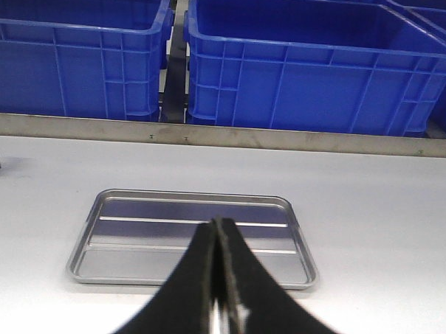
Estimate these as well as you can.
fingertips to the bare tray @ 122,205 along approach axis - 275 mm
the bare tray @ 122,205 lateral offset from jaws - left 104 mm
